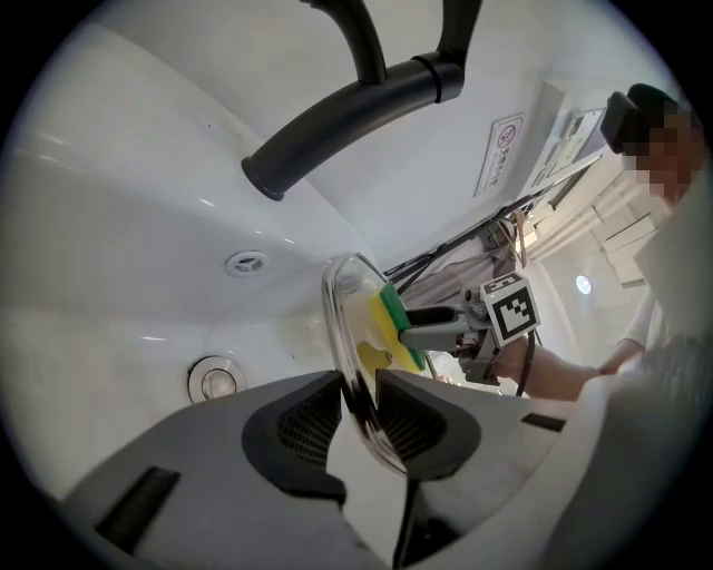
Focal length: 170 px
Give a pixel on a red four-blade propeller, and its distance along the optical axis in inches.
Not in frame
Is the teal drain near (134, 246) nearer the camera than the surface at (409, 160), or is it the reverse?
Teal drain not visible
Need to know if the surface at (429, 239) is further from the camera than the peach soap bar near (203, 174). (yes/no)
Not found
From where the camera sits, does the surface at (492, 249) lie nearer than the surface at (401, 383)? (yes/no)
No
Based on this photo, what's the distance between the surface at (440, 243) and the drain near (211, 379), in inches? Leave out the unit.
27.4
